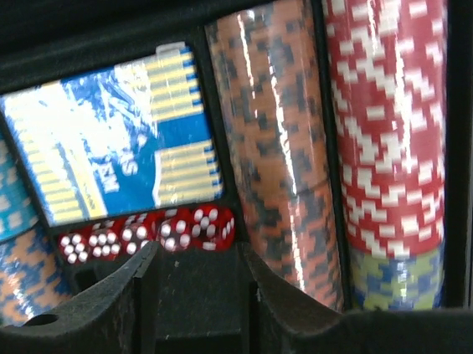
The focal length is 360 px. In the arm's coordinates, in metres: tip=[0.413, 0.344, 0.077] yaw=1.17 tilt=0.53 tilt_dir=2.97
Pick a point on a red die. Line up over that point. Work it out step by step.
Red die: at (214, 221)
Spot straight below the gripper: (209, 224)
Gap right in the image ~ 0.003 m
Gap up in the image ~ 0.001 m
Image right, in the arm's axes = (cos(yaw), sin(yaw)) = (cos(1.17), sin(1.17)) = (0.390, 0.921)
Image up, in the arm's axes = (-sin(yaw), cos(yaw)) = (-0.921, 0.390)
Move = gap right * image right + gap up * image up = 0.003 * (0.390, 0.921) + 0.001 * (-0.921, 0.390) = (0.000, 0.003) m
Goal = tip + move = (0.413, 0.344) + (0.000, 0.003) = (0.413, 0.347) m
Length of the move = sqrt(0.000**2 + 0.003**2) = 0.003 m
Lined up to begin with (within 0.02 m)? 0.003 < 0.02, so yes
